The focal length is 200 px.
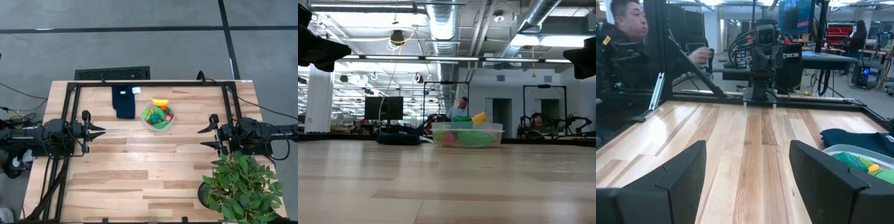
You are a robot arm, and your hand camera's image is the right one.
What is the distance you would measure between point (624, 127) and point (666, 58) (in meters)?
0.304

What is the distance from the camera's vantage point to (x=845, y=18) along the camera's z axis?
4.805 metres

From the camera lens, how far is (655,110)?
669mm

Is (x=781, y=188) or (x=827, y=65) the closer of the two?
(x=781, y=188)

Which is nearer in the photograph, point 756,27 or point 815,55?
point 756,27

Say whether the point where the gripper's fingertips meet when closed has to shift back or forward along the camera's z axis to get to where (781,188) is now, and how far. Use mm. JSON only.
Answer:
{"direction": "forward", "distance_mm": 242}

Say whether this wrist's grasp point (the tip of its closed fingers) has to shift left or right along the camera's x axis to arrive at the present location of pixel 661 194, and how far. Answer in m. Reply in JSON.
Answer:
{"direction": "left", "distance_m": 0.025}

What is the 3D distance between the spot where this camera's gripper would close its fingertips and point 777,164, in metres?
0.328

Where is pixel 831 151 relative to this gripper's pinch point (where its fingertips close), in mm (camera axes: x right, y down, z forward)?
(160, 54, 282)

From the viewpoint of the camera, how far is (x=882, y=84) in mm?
4871

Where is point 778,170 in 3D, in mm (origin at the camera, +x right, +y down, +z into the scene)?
(64, 114, 398)

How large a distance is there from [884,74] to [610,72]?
549.3 centimetres

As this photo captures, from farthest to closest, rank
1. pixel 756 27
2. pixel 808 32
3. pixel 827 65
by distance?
1. pixel 827 65
2. pixel 808 32
3. pixel 756 27

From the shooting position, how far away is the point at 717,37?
456.7cm

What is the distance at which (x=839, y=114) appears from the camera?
72.4 centimetres

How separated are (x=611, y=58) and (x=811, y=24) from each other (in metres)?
0.918

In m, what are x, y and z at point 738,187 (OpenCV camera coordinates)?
(-0.012, 0.129, 0.345)

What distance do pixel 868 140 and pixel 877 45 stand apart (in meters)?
5.116

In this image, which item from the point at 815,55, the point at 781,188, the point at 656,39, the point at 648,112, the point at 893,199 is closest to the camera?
the point at 893,199

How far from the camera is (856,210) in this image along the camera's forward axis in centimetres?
6.0

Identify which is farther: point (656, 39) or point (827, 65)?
point (827, 65)

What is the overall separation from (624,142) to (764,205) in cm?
35.5

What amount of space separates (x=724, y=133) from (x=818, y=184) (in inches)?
18.25

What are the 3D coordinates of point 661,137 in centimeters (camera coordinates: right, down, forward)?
(-21.2, 6.4, 49.6)

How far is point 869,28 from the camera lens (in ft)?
15.518

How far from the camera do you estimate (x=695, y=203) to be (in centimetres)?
8.3

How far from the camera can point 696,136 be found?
511 millimetres
